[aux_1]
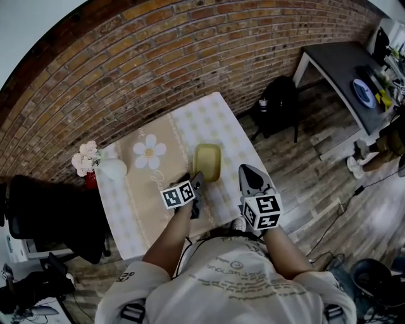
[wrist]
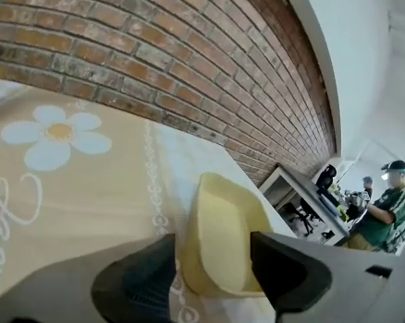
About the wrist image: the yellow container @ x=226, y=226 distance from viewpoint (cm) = 16.8
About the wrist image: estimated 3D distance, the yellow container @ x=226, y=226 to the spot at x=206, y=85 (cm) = 53.9
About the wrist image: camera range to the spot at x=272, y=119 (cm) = 80.1
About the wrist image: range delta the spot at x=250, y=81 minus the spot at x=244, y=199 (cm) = 38.0
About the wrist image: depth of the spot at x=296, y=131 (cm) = 99.6
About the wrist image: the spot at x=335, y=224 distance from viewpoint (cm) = 70.4
